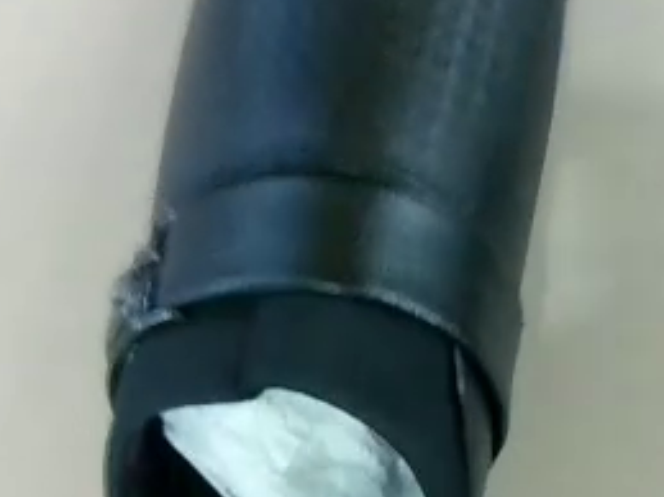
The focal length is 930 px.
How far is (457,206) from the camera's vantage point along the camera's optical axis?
16.1cm

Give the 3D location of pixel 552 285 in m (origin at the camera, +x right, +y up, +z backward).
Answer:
(0.055, -0.009, -0.228)

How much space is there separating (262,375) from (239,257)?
2.1 centimetres

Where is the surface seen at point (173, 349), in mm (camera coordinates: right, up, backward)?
(-27, -17, -155)

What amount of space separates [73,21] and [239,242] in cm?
12.2

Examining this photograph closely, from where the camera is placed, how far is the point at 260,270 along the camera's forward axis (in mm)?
152

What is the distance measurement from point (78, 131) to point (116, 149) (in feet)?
0.04

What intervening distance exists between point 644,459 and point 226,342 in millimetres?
130

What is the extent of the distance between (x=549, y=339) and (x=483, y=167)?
0.08 metres

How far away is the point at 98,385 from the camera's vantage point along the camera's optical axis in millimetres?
256

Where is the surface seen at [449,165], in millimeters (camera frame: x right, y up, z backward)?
(20, 15, -162)

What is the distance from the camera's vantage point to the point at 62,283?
25.5 centimetres

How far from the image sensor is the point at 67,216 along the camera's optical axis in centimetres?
25.2

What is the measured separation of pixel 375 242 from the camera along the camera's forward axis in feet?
0.50

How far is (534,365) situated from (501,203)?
3.00 inches

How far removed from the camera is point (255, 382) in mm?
146

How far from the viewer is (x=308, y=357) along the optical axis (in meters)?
0.15

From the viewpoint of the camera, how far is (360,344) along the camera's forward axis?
14.7 centimetres
